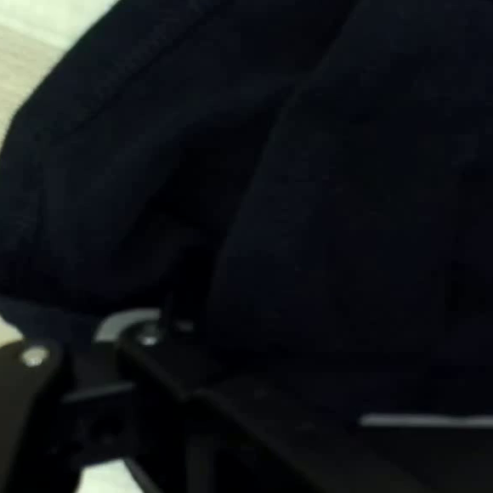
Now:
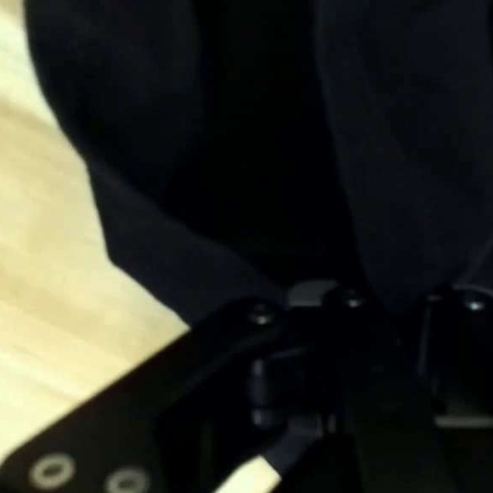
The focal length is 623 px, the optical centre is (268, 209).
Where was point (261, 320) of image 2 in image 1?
on the gripper
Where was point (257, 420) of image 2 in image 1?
on the gripper
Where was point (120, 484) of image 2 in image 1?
on the gripper
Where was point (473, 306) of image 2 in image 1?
on the gripper
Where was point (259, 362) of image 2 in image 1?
on the gripper
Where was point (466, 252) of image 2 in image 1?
moved
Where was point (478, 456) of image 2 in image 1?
on the gripper
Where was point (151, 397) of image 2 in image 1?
on the gripper
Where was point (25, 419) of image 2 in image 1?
out of view
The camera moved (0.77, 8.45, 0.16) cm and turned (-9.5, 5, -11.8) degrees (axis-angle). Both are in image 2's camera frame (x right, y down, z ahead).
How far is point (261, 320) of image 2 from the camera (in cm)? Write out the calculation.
Match in image 1: it moves with the camera, so can't triangulate
Estimated depth ~ 11.8 cm
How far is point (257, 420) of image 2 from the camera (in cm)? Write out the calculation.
Match in image 1: it moves with the camera, so can't triangulate
Estimated depth ~ 12.0 cm
